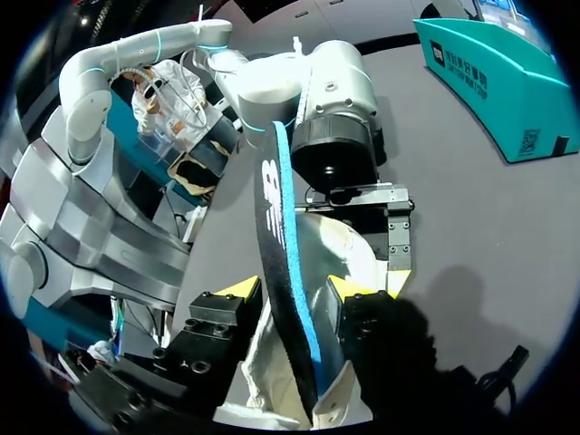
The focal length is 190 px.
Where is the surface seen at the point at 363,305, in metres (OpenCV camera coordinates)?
(0.033, 0.046, 0.079)

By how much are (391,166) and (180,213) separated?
3.748 ft

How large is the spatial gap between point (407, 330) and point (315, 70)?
1.071ft

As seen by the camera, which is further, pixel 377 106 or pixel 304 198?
pixel 377 106

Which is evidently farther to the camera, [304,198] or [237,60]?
[237,60]

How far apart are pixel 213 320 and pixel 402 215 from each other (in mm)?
165

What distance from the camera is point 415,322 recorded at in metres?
0.13

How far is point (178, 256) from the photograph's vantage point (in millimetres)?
646

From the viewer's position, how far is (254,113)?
10.28 inches

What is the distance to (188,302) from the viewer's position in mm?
319

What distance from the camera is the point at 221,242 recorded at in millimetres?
354

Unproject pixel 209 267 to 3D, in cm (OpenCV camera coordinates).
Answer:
(-16.3, 11.4, 33.5)

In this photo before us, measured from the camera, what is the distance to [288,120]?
0.947 feet

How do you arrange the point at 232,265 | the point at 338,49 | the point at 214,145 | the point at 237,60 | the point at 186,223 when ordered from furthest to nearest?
the point at 214,145 → the point at 186,223 → the point at 237,60 → the point at 232,265 → the point at 338,49

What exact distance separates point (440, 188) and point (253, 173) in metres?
0.36

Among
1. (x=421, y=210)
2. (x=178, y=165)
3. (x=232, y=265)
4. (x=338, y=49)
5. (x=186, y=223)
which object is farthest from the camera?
(x=178, y=165)

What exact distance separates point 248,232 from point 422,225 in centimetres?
26.6

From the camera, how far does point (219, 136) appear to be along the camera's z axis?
128.7 cm

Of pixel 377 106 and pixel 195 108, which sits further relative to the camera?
pixel 195 108

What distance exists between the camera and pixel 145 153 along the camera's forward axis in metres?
1.64

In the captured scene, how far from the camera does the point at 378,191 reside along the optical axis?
160 millimetres

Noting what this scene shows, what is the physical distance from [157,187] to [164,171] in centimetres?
115.6

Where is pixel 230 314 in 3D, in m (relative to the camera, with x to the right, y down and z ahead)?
(-0.029, 0.048, 0.074)
